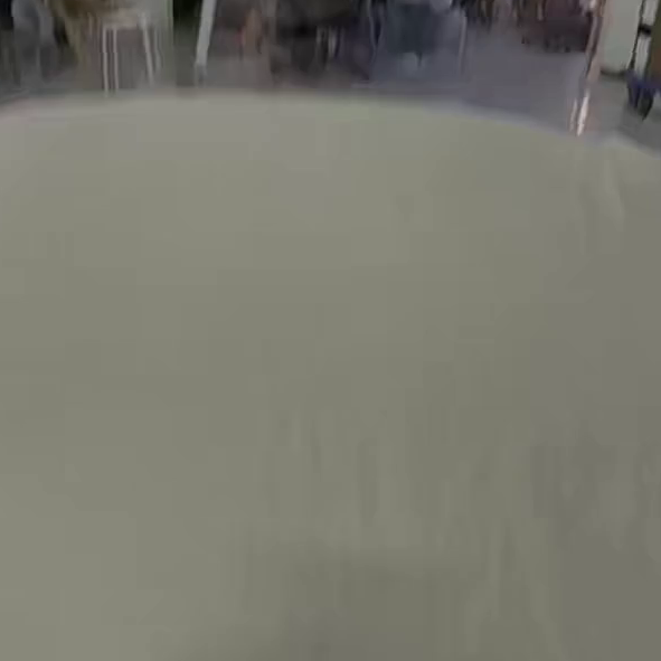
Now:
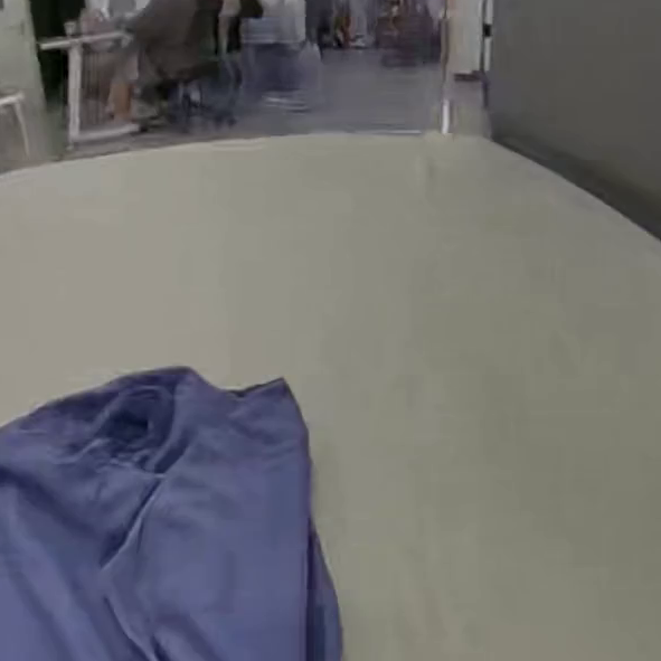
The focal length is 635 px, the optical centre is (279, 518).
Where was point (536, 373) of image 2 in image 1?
out of view
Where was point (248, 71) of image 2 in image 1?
[389, 26]
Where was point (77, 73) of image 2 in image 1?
[212, 2]
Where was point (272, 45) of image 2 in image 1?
[416, 4]
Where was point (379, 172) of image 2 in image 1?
[565, 180]
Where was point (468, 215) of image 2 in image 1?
out of view
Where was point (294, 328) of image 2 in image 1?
[489, 409]
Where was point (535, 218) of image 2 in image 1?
out of view
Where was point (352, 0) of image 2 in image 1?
out of view
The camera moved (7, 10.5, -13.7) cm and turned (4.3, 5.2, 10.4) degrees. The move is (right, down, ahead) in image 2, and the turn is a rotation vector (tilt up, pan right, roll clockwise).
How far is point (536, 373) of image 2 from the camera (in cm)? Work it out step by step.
In image 1: out of view, so can't triangulate
Depth ≈ 46.3 cm
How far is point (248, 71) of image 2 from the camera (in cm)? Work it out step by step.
In image 1: (389, 26)
Lens distortion: too large to triangulate
Depth ≈ 467.2 cm
